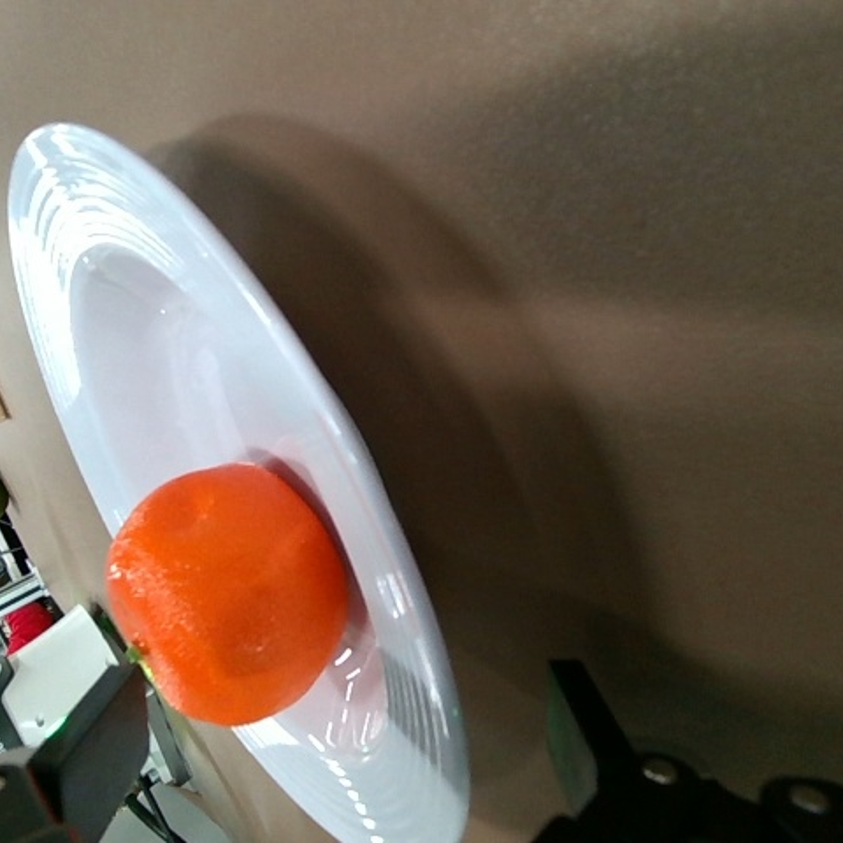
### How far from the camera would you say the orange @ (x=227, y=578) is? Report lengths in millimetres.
172

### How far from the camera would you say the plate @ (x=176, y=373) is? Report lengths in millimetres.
222

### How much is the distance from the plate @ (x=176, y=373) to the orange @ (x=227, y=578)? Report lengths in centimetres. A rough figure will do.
8

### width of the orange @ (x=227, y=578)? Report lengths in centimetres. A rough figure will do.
6

